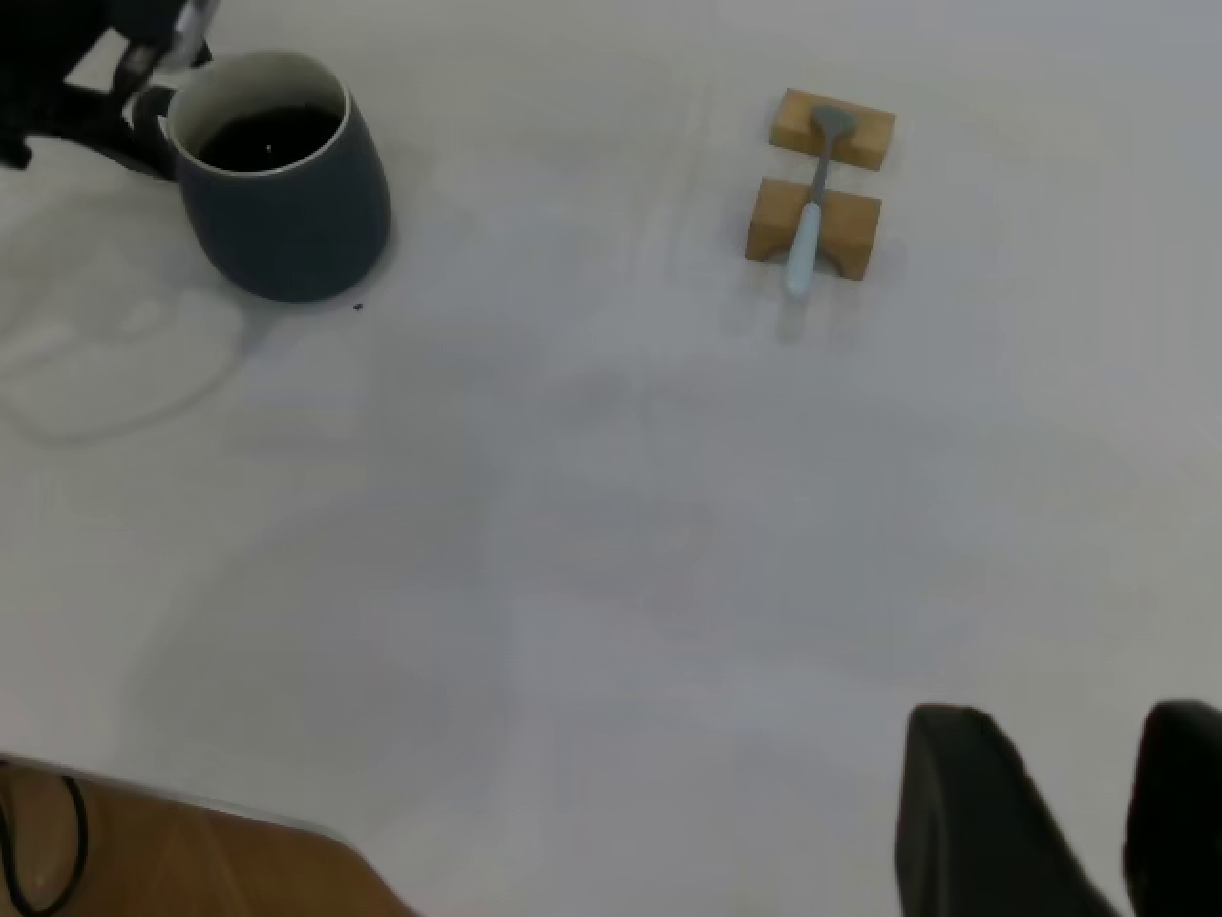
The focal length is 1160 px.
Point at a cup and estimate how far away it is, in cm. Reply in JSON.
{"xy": [294, 230], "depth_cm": 51.9}
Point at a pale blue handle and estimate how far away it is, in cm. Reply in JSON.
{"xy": [799, 268], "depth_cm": 53.4}
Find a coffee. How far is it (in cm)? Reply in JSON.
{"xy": [273, 138], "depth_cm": 55.5}
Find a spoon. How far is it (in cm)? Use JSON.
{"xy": [833, 123], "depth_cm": 60.0}
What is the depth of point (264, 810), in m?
0.450
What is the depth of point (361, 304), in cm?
56.0
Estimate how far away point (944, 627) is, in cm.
49.3
